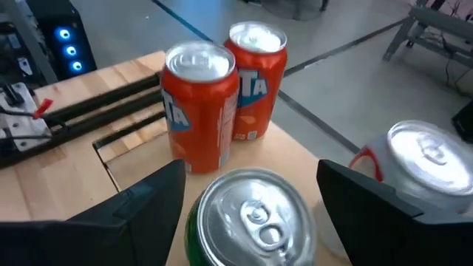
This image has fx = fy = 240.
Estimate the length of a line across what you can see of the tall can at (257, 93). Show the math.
Actual size ≈ 12.6 cm
Endpoints: (254, 21), (260, 136)
Size in the image = sqrt((260 - 254)^2 + (136 - 21)^2) = 115 px
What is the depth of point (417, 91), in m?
2.12
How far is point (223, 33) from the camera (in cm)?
257.8
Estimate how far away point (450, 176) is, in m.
0.13
